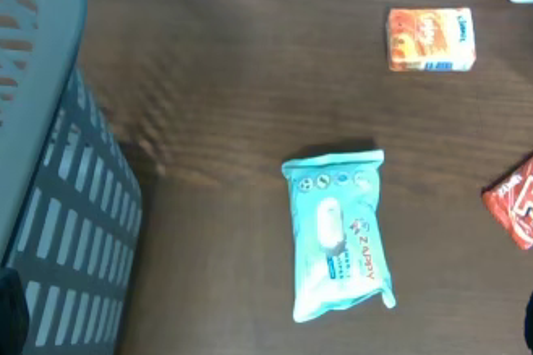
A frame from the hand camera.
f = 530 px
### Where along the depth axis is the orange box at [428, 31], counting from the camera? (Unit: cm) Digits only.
47.6

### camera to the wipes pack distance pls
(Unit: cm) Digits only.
39.2

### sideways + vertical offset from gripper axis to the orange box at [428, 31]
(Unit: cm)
14.1 to the right; 6.9 down

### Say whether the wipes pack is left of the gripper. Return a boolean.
False

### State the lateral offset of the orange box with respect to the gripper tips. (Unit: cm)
14.1 to the right

